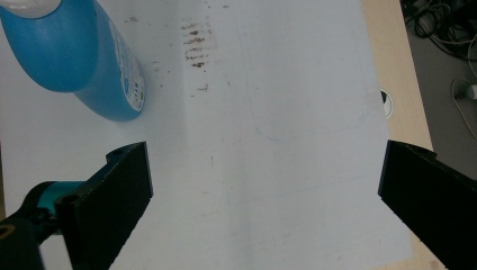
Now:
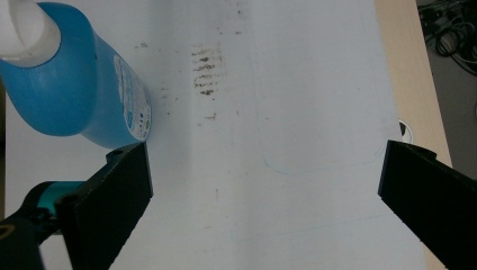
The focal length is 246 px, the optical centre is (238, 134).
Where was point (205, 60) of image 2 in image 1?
[195, 33]
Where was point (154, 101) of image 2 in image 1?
[147, 74]
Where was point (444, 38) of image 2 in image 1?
[422, 20]
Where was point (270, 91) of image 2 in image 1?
[259, 63]
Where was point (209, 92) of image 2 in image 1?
[200, 65]
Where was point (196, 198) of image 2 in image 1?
[192, 166]
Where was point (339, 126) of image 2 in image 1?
[325, 94]
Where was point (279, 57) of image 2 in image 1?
[266, 30]
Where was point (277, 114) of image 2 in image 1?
[266, 84]
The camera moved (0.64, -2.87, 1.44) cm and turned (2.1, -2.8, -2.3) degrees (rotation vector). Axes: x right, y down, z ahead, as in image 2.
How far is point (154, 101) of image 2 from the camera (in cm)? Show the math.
Match in image 1: (147, 74)
Lens distortion: small
Without the rotation = (147, 74) rotated by (-2.1, 2.8, 2.3) degrees = (163, 81)
Disparity in y = 81 - 101 = -20 px
Pixels from centre = 81 - 134 = -53 px
Depth = (focal length * move down - pixels from centre * move ahead) / disparity = (246 * (-2.87) - (-53) * 1.44) / (-20) = (-706.02 - (-76.32)) / (-20) = -629.7 / (-20) = 31.5 cm
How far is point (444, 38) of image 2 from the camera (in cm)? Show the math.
Match in image 1: (422, 20)
Lens distortion: small
Without the rotation = (422, 20) rotated by (-2.1, 2.8, 2.3) degrees = (443, 34)
Disparity in y = 34 - 38 = -4 px, too small to triangulate
Estimated depth: about 119.2 cm
